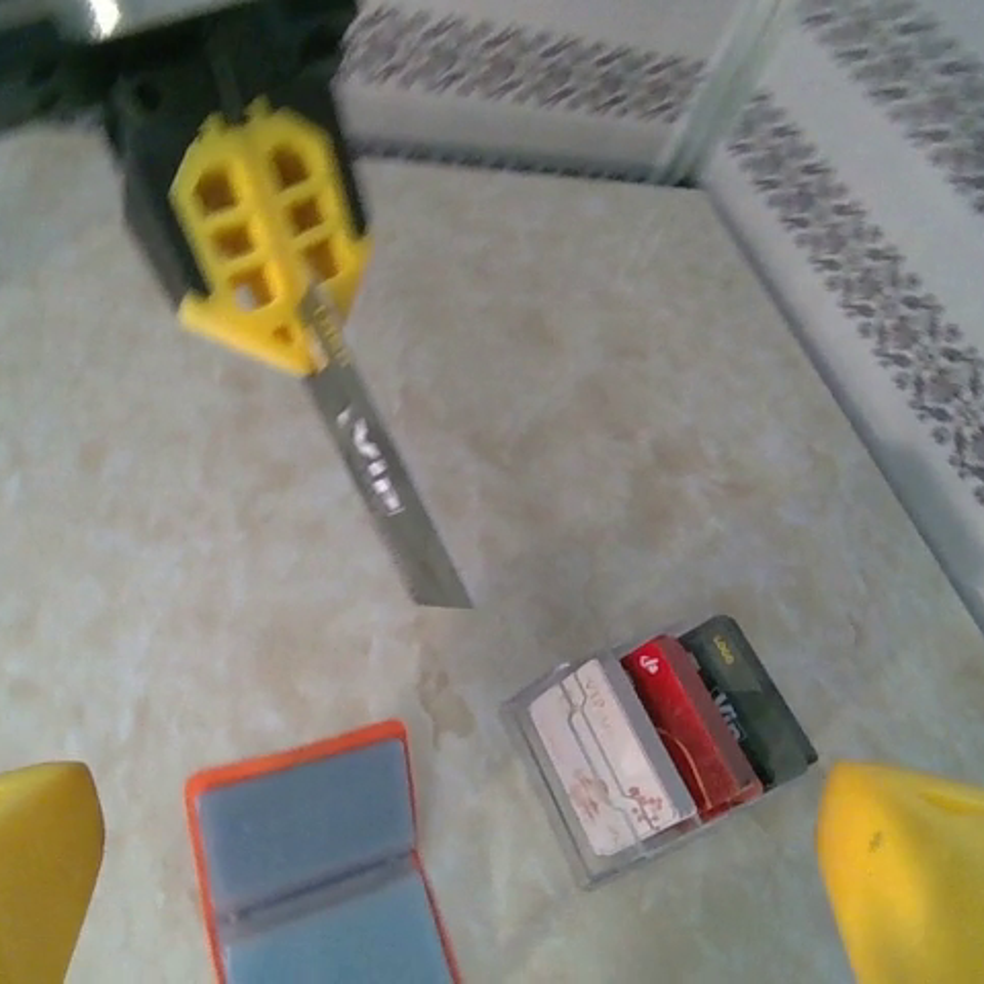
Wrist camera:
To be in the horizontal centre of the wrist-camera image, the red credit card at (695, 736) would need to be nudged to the left.
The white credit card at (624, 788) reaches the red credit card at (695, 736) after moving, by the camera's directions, 37 millimetres to the right, 26 millimetres up and 1 millimetre forward.
